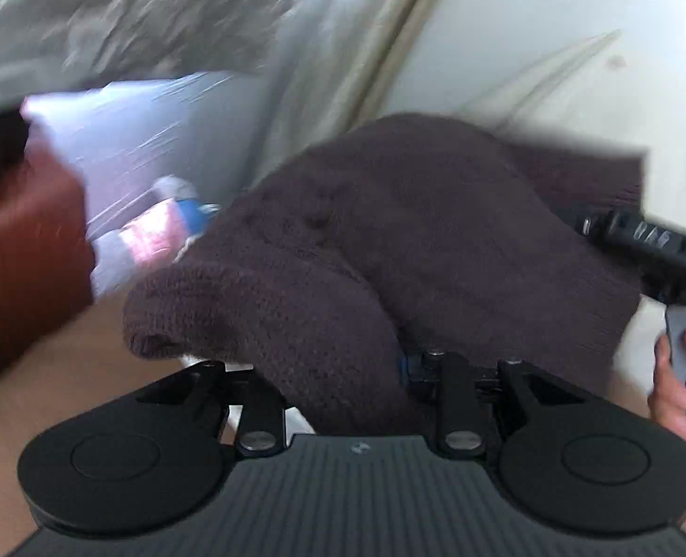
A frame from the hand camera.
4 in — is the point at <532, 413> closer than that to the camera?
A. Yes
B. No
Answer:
A
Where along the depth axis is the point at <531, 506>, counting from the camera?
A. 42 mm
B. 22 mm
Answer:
A
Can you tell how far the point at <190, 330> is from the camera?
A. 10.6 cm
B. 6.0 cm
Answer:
A
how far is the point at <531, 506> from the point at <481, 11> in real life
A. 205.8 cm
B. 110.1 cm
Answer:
B
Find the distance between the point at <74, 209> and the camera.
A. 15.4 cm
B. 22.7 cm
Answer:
B
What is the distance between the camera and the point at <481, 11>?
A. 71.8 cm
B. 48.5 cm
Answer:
A
